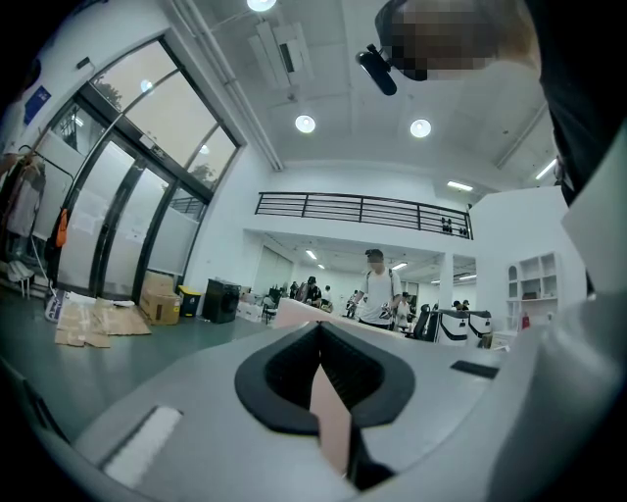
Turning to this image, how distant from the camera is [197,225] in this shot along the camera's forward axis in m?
2.668

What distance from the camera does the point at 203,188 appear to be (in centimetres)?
257.7

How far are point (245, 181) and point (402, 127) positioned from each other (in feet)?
14.821

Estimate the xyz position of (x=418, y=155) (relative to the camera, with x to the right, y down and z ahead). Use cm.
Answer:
(297.1, -272.1, 333.1)

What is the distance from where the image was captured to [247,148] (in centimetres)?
323.5

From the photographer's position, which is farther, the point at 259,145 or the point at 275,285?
the point at 275,285

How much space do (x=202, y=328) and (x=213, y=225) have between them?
2.028 m

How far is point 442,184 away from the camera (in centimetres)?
354.7

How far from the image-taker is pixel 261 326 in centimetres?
297.6

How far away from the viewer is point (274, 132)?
387.7 cm

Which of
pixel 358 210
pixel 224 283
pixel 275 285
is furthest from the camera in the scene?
pixel 275 285

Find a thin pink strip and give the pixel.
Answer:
[334, 422]

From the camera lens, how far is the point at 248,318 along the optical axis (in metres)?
3.204

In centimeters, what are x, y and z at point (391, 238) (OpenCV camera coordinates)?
(160.2, -23.1, 293.2)

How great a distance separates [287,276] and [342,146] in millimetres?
5751

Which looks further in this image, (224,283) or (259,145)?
(259,145)

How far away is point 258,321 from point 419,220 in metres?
4.563

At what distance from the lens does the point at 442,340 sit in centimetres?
159.2
